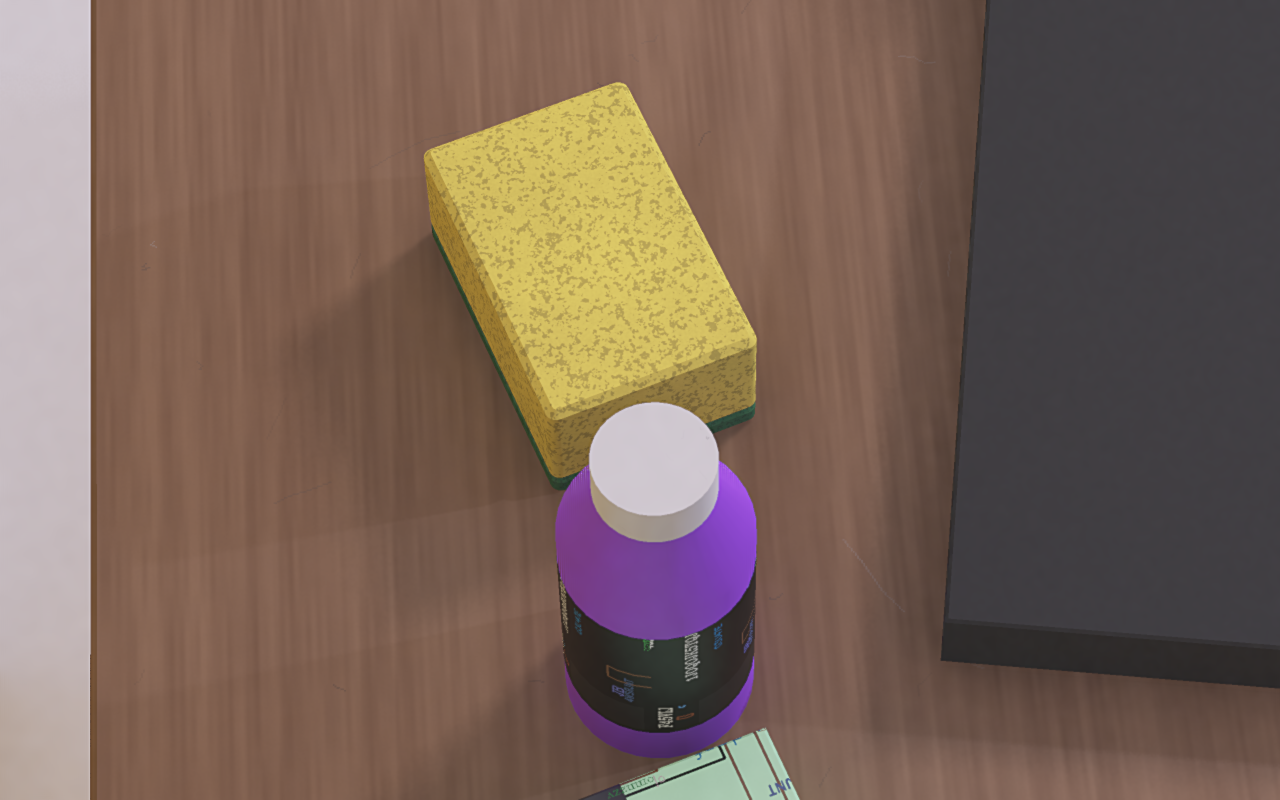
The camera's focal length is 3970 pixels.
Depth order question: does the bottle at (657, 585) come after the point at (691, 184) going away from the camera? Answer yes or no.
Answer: No.
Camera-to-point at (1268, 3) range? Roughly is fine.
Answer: 1.09 meters.
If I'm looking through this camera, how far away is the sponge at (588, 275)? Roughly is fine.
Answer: 1.03 meters.
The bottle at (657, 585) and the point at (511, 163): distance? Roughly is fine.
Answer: 0.16 meters.
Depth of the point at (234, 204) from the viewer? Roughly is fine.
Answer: 1.09 meters.
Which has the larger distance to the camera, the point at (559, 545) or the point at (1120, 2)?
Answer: The point at (1120, 2).
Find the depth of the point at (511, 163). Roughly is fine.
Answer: 1.05 meters.
